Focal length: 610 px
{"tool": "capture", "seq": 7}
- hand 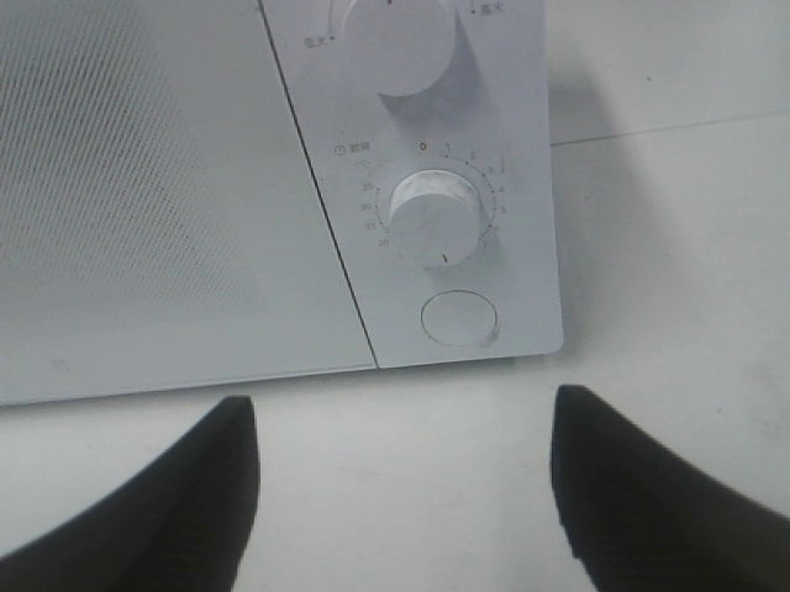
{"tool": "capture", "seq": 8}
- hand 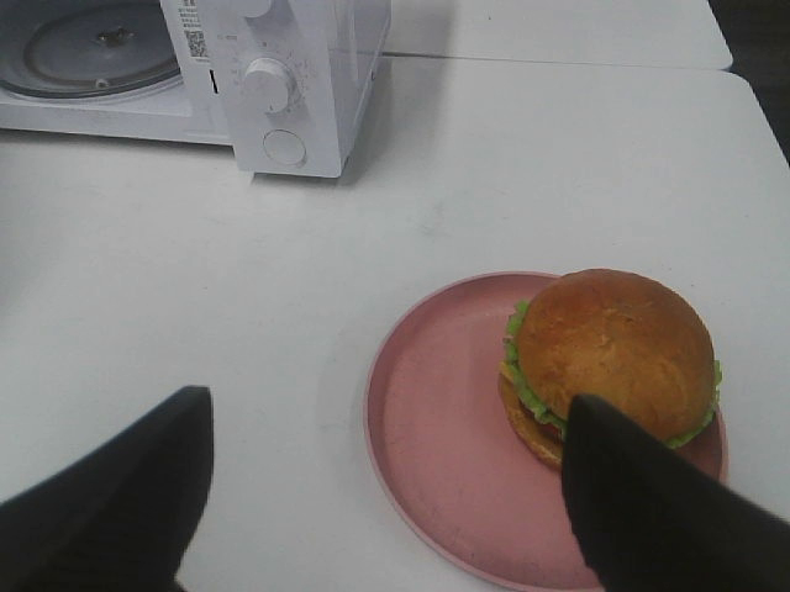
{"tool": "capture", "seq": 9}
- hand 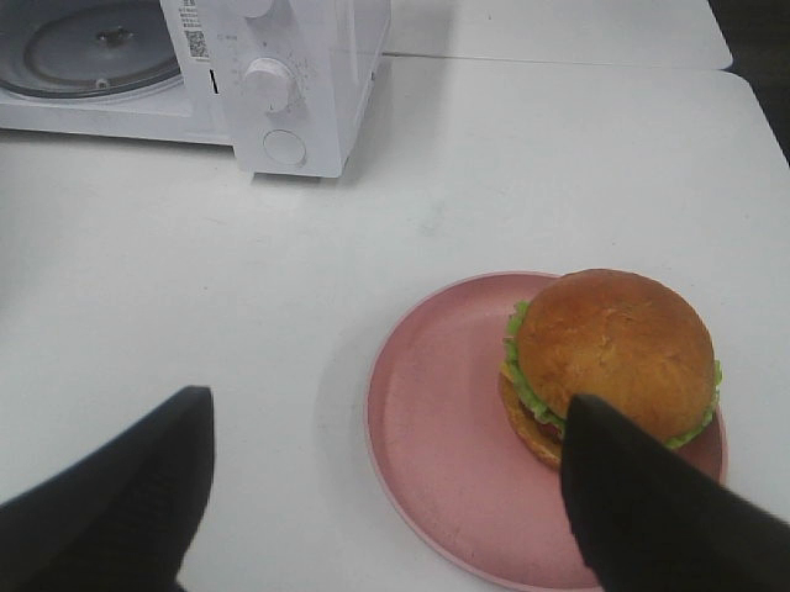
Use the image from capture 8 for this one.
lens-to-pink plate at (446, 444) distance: 0.377 metres
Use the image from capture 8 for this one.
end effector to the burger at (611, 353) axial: 0.169 metres
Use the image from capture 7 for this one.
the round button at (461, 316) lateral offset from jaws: Right by 0.034 metres
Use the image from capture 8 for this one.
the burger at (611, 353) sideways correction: Right by 0.111 metres
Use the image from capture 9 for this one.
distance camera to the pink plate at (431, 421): 0.388 metres
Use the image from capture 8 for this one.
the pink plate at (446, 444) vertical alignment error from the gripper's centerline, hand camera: Down by 0.161 metres
